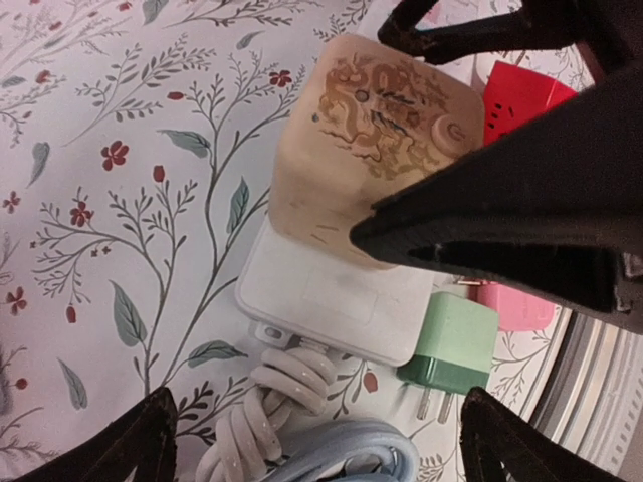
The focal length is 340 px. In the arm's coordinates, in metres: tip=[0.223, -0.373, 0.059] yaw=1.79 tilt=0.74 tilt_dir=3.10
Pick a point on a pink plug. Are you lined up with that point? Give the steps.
Pink plug: at (523, 311)
Spot straight below the gripper: (301, 395)
Offset right in the picture ≈ 0.128 m
Offset up in the picture ≈ 0.030 m
Picture right, in the arm's axes = (cos(yaw), sin(yaw)) = (cos(1.79), sin(1.79)) = (-0.217, 0.976)
Picture up, in the arm's axes = (-sin(yaw), cos(yaw)) = (-0.976, -0.217)
Move = offset right × picture right + offset up × picture up = 0.128 × (-0.217, 0.976) + 0.030 × (-0.976, -0.217) = (-0.057, 0.118) m
Target = tip + move = (0.223, -0.373) + (-0.057, 0.118) = (0.166, -0.255) m
Distance to move = √((-0.057)² + 0.118²) = 0.131 m
Lined up (within 0.02 m)? 0.131 ≥ 0.02, so no
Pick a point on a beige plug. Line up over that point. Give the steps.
Beige plug: at (380, 121)
Spot straight below the gripper: (301, 395)
Offset right in the picture ≈ 0.008 m
Offset up in the picture ≈ 0.078 m
Picture right, in the arm's axes = (cos(yaw), sin(yaw)) = (cos(1.79), sin(1.79)) = (-0.217, 0.976)
Picture up, in the arm's axes = (-sin(yaw), cos(yaw)) = (-0.976, -0.217)
Move = offset right × picture right + offset up × picture up = 0.008 × (-0.217, 0.976) + 0.078 × (-0.976, -0.217) = (-0.078, -0.009) m
Target = tip + move = (0.223, -0.373) + (-0.078, -0.009) = (0.145, -0.382) m
Distance to move = √((-0.078)² + (-0.009)²) = 0.079 m
Lined up before moving (within 0.02 m)? 0.079 ≥ 0.02, so no
